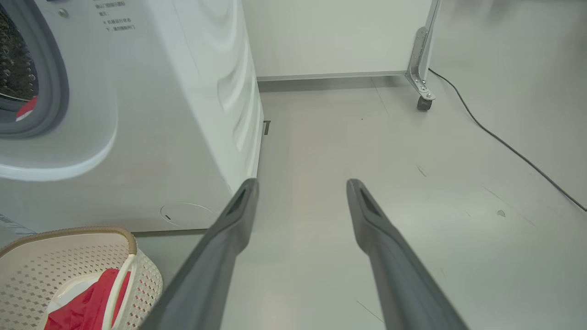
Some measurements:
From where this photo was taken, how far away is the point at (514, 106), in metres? Approximately 0.774 metres
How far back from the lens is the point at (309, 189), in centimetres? Approximately 58.9 centimetres
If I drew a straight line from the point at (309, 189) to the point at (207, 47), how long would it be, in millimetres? Approximately 383 millimetres
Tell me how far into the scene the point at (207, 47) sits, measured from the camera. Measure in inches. Approximately 12.7 inches
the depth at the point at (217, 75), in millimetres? Approximately 359 millimetres
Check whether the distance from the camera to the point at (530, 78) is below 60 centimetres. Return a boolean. False
